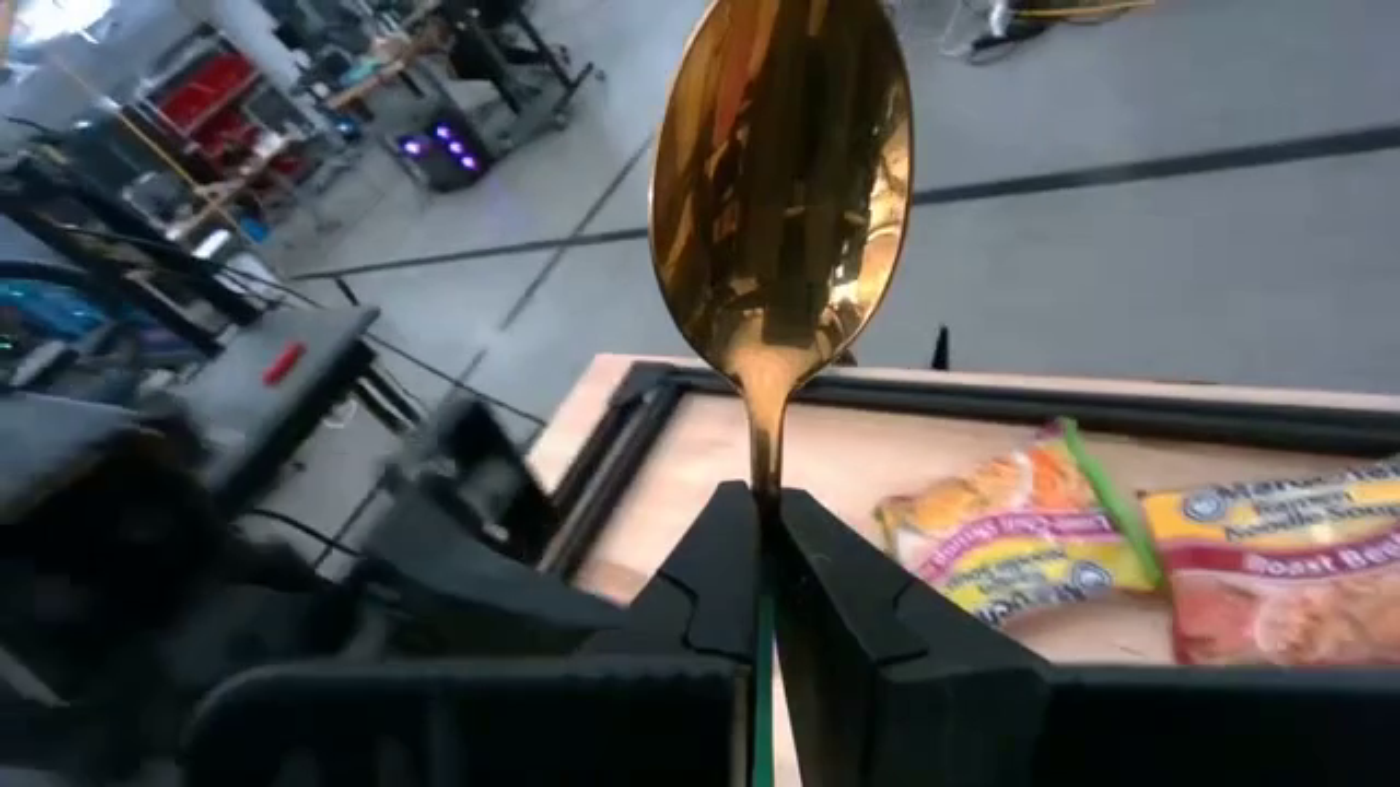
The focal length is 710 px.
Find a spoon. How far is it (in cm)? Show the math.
Location: (784, 208)
Edges: (650, 248), (902, 248)
Size in pixels = 902 - 650 = 252 px
Actual size ~ 3.6 cm
Distance from the camera = focal length * actual size / size in pixels = 710 * 3.6 / 252 = 10.1 cm
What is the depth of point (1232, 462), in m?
0.416
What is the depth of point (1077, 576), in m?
0.393
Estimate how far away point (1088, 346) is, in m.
1.566
